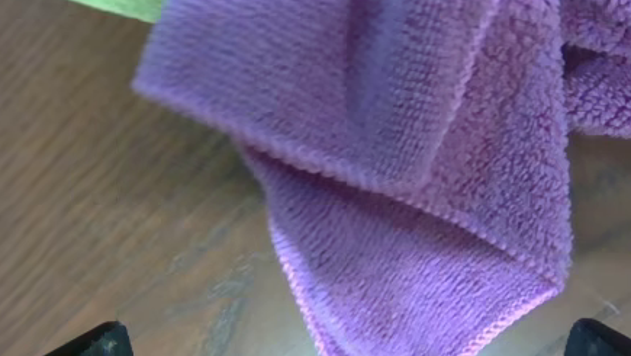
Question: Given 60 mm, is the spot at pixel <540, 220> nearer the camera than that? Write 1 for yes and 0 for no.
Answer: 0

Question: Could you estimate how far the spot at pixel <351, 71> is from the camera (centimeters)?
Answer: The spot at pixel <351, 71> sits about 9.7 cm away.

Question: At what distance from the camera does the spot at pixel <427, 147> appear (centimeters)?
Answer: 9.7 cm.

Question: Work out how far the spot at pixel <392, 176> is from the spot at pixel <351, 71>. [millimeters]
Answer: Looks like 23 mm.

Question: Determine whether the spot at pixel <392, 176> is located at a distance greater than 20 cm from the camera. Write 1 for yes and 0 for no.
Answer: 0

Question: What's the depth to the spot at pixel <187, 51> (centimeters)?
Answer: I'd say 9.6 cm.

